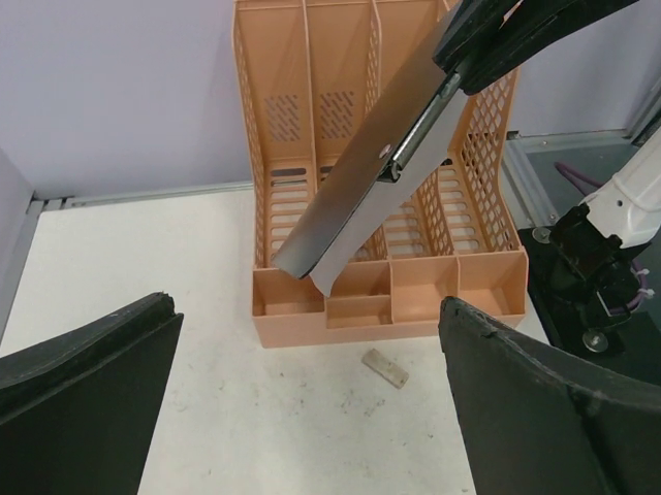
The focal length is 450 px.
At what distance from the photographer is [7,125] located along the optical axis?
63.6 cm

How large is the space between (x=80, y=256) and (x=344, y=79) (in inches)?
18.18

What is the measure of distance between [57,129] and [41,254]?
188mm

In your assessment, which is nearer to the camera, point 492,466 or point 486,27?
point 492,466

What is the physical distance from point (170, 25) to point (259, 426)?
506 mm

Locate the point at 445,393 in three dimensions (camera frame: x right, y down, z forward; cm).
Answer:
(13.6, 17.3, 52.8)

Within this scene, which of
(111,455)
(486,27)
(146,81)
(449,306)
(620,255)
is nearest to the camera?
(111,455)

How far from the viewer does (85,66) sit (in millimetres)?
588

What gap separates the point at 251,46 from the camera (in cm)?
57.9

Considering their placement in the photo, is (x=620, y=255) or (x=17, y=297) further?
(x=17, y=297)

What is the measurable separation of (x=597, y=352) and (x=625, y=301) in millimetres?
87

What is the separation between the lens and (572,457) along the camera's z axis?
0.226 ft

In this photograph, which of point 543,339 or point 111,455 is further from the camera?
point 543,339

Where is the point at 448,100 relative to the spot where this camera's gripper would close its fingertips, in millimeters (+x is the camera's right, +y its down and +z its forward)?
(61, -84, 50)

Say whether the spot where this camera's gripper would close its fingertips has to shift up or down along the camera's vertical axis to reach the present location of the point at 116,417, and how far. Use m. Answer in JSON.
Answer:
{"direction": "down", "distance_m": 0.022}

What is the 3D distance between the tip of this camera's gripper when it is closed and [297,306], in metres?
0.421

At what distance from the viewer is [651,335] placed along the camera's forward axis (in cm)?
56.5

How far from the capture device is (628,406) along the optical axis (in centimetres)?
6.1

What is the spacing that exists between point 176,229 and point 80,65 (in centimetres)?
25.3

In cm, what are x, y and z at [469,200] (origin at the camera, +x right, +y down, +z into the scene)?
(21.2, -7.2, 68.8)

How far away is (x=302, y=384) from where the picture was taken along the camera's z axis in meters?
0.536

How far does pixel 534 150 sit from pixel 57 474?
819mm

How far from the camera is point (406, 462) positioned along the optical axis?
48.5 centimetres

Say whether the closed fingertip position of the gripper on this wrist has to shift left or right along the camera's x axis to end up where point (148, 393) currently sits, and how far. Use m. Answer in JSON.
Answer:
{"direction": "left", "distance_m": 0.043}

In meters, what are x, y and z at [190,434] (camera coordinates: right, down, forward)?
(-0.160, 0.214, 0.503)

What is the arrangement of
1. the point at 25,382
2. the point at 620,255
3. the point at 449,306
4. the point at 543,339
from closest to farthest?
the point at 25,382
the point at 449,306
the point at 620,255
the point at 543,339

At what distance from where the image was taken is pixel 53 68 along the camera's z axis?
583 millimetres
